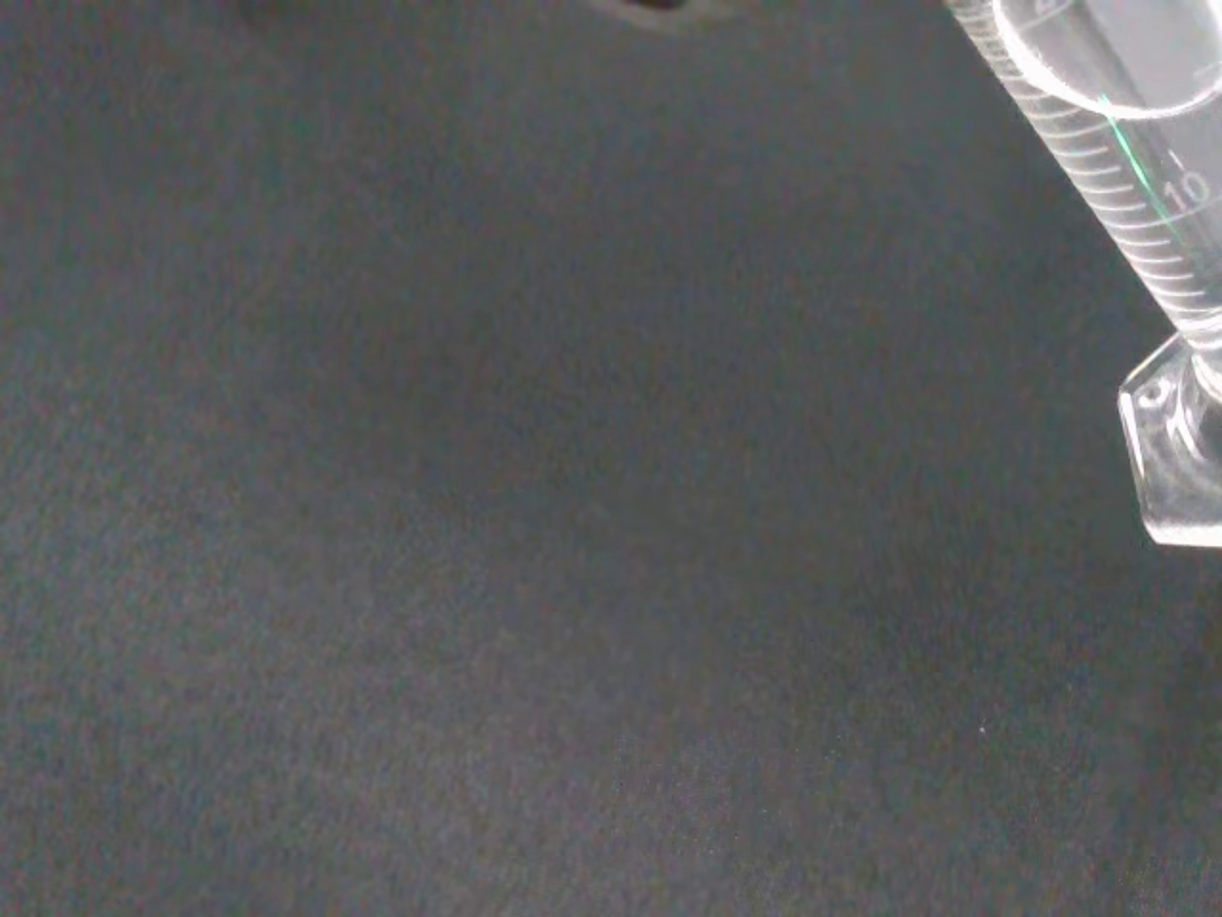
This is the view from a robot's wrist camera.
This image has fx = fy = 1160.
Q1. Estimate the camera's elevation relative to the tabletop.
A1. 24.2 cm

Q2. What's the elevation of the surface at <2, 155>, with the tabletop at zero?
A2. 0.0 cm

